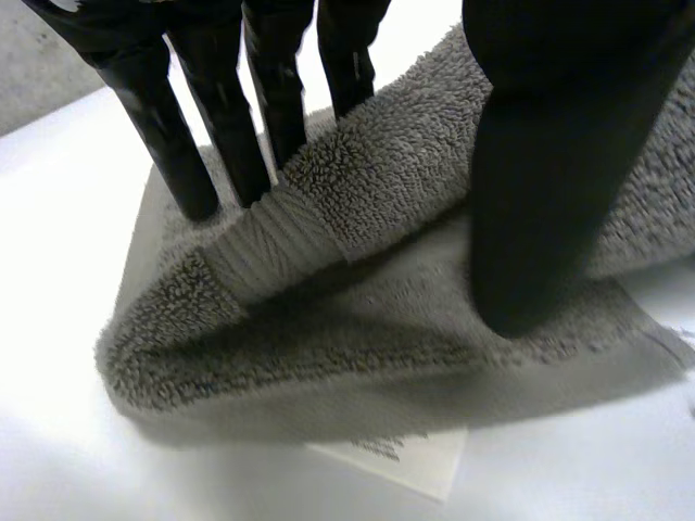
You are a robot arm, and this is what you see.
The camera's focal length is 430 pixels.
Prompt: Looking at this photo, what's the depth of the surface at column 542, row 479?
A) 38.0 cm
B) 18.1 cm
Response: B

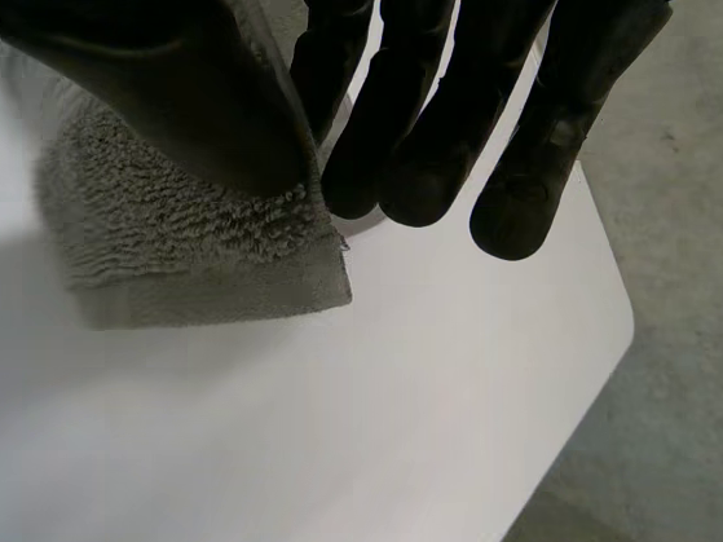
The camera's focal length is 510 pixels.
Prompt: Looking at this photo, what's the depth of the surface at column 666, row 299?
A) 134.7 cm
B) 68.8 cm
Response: B

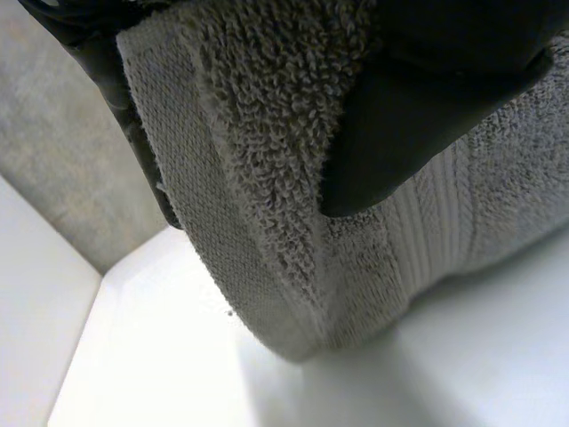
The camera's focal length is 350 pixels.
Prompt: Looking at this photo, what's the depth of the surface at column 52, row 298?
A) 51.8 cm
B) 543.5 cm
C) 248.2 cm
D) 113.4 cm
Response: A

